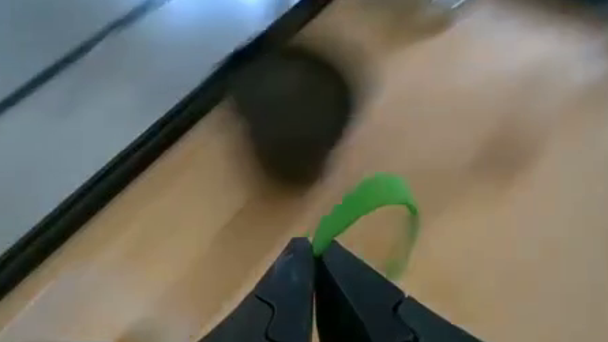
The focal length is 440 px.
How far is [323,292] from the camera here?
87 mm

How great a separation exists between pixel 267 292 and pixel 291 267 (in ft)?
0.039

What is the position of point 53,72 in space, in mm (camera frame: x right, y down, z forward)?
(-992, -391, 1660)

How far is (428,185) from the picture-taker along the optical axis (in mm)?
415

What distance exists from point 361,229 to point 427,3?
0.298m

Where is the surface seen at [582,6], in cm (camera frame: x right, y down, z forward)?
(34.3, -20.4, 58.6)

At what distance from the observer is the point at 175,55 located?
5.747ft

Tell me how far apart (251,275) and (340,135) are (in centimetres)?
13.2

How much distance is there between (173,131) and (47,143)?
4.183ft

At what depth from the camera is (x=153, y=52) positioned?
5.773 feet

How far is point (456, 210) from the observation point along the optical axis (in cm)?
40.0

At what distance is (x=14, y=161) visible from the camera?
4.564 feet

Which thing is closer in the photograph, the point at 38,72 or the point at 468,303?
the point at 468,303

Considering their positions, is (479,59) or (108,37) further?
(108,37)

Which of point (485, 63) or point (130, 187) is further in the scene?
point (485, 63)

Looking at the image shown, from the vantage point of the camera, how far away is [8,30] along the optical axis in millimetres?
1789

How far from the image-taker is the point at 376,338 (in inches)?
2.45

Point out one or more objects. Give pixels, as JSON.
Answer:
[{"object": "green rubber band", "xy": [372, 205]}]
